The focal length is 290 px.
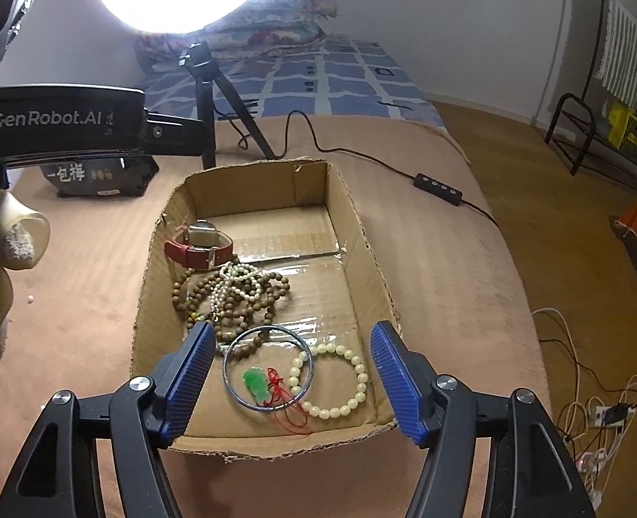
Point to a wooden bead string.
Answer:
(233, 309)

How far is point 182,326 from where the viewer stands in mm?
235

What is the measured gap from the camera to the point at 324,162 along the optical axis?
0.295 m

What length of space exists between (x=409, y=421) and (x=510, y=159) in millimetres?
1428

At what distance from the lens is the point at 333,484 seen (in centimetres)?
16.7

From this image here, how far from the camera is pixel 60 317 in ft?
0.760

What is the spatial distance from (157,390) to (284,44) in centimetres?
112.4

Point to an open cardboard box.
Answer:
[252, 171]

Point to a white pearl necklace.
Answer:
[243,283]

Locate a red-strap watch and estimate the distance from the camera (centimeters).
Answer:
(198, 253), 23.2 centimeters

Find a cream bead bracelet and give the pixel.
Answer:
(358,389)

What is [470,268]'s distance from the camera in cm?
29.1

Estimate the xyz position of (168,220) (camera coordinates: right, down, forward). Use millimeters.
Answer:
(-145, -36, 252)

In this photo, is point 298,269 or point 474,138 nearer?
point 298,269

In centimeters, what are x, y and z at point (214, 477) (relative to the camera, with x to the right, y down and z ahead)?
(-7.4, 16.9, 16.4)

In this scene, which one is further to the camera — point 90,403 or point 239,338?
point 239,338

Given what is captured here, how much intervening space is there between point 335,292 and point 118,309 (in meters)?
0.225

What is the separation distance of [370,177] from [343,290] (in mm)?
187

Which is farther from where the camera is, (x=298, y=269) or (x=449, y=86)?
(x=449, y=86)

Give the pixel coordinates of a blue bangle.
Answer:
(226,361)

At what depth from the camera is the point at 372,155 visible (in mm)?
416

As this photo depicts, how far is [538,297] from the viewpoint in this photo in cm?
64.2

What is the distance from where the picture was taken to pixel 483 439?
18.3cm
